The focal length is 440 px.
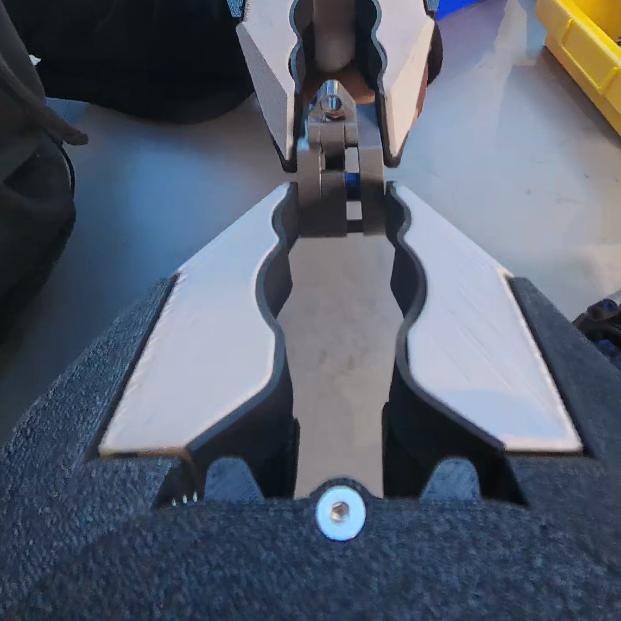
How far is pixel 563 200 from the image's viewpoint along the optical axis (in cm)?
26.8

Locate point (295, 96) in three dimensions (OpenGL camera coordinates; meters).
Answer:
(-0.005, 0.075, -0.142)

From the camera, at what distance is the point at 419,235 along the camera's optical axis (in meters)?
0.105

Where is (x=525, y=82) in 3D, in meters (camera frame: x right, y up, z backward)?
(0.193, 0.202, -0.342)

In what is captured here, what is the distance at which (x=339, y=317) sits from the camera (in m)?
0.228

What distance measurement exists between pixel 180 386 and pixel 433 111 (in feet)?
1.051

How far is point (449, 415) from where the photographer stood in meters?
0.069

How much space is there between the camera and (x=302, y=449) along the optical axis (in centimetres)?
19.8

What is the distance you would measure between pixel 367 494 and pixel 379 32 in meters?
0.156

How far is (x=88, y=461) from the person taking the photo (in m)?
0.068

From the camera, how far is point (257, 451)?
0.079 metres

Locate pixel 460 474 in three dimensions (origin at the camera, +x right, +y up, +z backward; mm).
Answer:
(21, -21, -62)

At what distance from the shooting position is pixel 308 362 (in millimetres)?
217

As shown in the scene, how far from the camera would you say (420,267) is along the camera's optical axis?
9.5 cm
